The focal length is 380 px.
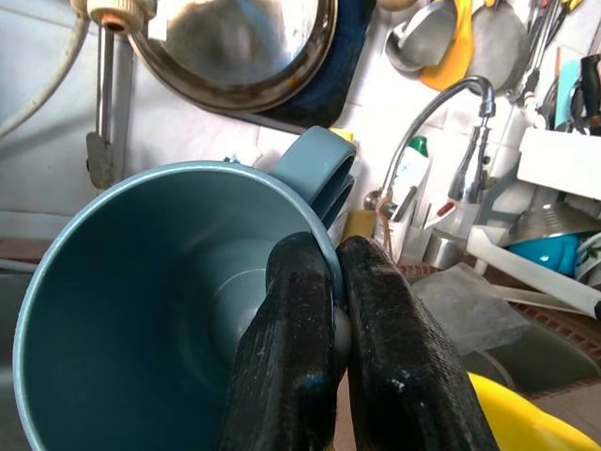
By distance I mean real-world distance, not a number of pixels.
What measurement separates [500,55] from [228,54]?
54.0cm

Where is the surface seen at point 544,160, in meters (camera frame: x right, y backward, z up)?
(0.434, -0.678, 0.116)

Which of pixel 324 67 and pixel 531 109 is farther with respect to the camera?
pixel 531 109

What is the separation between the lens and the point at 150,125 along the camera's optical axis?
0.512m

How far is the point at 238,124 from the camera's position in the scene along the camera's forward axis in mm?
569

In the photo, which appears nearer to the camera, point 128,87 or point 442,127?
point 128,87

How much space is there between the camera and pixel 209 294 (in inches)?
6.25

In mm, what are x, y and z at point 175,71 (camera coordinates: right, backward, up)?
(-157, -462, 187)

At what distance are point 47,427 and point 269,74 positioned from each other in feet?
1.503

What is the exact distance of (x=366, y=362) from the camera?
60mm

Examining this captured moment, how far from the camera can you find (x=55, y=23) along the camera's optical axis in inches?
17.07

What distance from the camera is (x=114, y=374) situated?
0.371 ft

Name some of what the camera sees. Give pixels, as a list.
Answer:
- teal-blue cup [141,309]

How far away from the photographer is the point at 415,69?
0.649 m

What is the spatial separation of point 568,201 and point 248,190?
87.6 centimetres

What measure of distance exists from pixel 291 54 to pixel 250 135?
147mm

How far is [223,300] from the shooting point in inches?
6.29

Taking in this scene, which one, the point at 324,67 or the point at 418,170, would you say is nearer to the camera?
the point at 324,67
